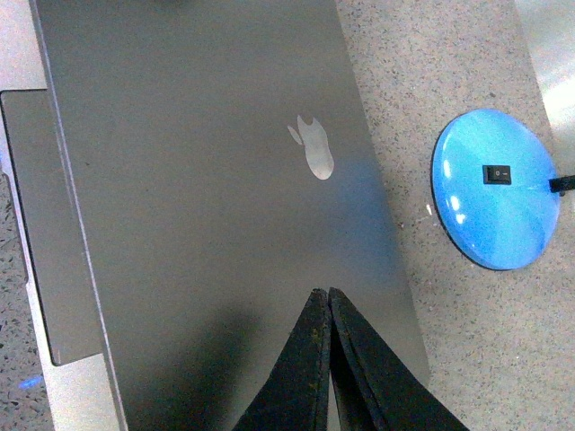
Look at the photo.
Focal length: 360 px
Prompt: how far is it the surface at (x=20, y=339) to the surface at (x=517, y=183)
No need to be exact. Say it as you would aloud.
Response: Thirty-four centimetres

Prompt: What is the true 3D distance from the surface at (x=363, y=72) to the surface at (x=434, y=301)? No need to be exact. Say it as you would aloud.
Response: Eighteen centimetres

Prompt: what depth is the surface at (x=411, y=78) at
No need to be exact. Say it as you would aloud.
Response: Twenty-nine centimetres

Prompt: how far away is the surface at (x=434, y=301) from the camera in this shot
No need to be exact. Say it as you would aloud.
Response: Twenty-seven centimetres

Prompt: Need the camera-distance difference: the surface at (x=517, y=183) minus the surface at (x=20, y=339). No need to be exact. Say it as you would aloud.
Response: Twelve centimetres

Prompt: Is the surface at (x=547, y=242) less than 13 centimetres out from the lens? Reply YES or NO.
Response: NO

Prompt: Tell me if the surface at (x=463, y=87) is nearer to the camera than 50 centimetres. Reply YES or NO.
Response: YES

